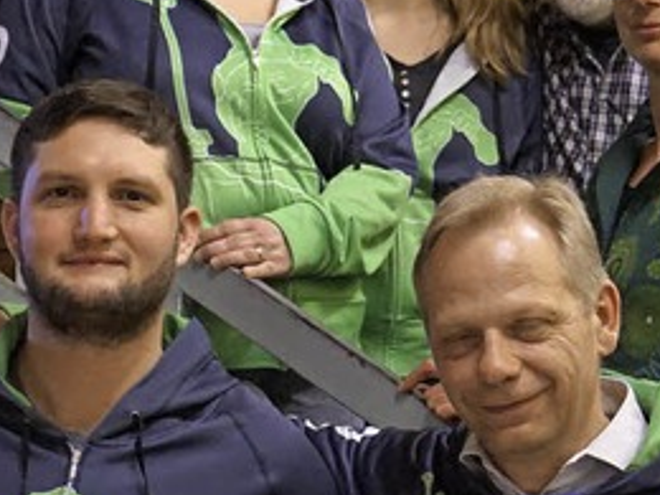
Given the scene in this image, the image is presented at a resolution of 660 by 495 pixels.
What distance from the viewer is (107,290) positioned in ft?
8.55

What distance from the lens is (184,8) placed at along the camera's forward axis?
10.8 ft

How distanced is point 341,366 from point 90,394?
0.37 m

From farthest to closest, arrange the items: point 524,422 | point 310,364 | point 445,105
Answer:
point 445,105 → point 310,364 → point 524,422

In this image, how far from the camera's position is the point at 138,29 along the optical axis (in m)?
3.27

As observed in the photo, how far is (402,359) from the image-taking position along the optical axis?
338 centimetres

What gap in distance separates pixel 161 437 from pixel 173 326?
0.21m

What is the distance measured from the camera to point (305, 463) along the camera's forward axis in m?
2.69

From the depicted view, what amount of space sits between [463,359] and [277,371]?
2.56 ft

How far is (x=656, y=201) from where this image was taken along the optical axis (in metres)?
3.02

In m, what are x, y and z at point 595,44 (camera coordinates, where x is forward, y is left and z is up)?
(3.62, -0.41, 0.31)

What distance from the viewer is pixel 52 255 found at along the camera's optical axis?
2615 mm

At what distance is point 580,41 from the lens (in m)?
3.63

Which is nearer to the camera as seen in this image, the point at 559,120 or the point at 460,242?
the point at 460,242

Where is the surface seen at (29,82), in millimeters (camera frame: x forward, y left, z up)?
(3276, 421, 231)

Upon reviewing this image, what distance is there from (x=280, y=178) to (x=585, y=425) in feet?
2.80

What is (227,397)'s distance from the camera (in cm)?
273

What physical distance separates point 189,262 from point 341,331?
0.34m

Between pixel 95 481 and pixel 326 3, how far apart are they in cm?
104

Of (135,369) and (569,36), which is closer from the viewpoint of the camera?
(135,369)

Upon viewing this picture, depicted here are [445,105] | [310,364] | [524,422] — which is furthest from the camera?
[445,105]

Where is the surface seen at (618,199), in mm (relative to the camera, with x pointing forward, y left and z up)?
(3109, -382, 64)
